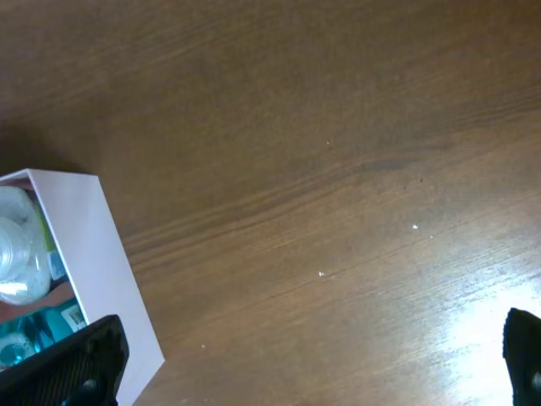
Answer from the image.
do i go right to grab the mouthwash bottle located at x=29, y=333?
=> no
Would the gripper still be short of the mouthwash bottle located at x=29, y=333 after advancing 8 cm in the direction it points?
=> yes
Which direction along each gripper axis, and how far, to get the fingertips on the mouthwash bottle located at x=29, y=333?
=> left: 17.6 cm, then down: 10.4 cm, then forward: 10.5 cm
